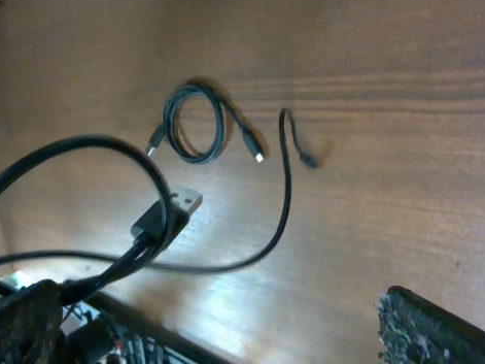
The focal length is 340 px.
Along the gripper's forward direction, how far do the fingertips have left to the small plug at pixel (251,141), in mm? Estimated 246 millimetres.
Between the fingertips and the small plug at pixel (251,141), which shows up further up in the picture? The small plug at pixel (251,141) is further up in the picture.
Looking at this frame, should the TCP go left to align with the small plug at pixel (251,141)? Nope.
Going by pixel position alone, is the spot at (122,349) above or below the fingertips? In the photo, the spot at (122,349) is below the fingertips.
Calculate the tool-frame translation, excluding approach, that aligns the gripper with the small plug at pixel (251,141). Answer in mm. It's 25 millimetres right and 34 millimetres down in the gripper's frame.
